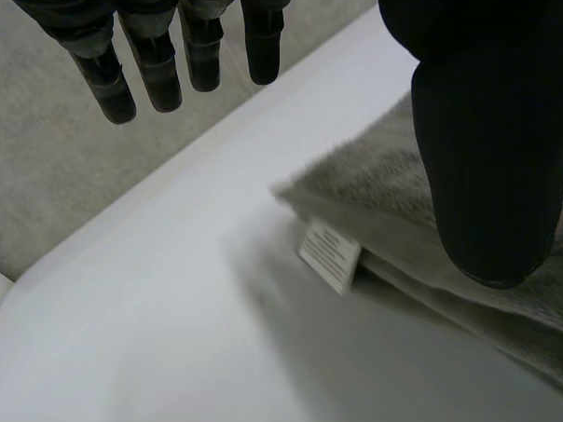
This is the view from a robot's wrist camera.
If you measured from the camera, would the point at column 359, row 91 or the point at column 73, row 352 be closer? the point at column 73, row 352
How do the point at column 49, row 203 and the point at column 308, row 153 compare, which is closer to the camera? the point at column 308, row 153
What's the depth of the point at column 3, row 198 in this frame, in centimetres? about 61.8 centimetres
Range to the point at column 212, row 238, in centimetres? about 37.1 centimetres
